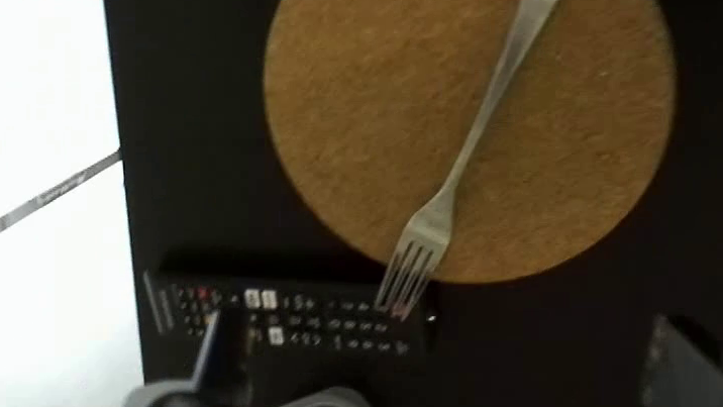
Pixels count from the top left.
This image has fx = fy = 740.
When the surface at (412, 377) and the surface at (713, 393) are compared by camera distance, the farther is the surface at (412, 377).
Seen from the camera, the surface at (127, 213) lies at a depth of 431 millimetres.
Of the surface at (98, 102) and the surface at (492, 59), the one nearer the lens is the surface at (492, 59).
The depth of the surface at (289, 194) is 391 millimetres.
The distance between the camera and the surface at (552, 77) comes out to 325 millimetres.
